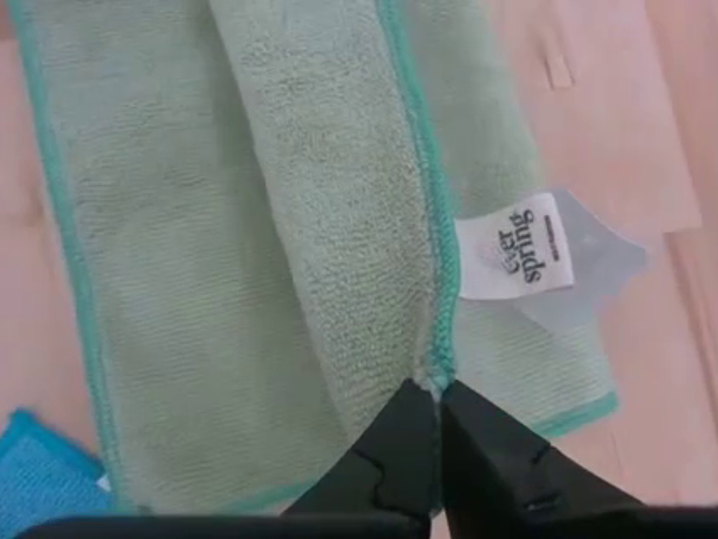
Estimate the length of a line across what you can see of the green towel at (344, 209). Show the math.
Physical size ≈ 17.8 cm
Edges: (68, 267), (537, 170)
Size in pixels = √((537 - 68)² + (267 - 170)²) = 479 px
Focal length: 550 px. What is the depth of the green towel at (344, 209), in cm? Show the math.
Depth = focal length × physical size / size in pixels = 550 × 17.8 / 479 = 20.4 cm
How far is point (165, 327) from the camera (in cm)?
19.6
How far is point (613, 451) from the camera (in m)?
0.22
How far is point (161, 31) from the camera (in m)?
0.21
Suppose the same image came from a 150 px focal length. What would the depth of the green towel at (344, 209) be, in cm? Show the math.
Depth = focal length × physical size / size in pixels = 150 × 17.8 / 479 = 5.6 cm
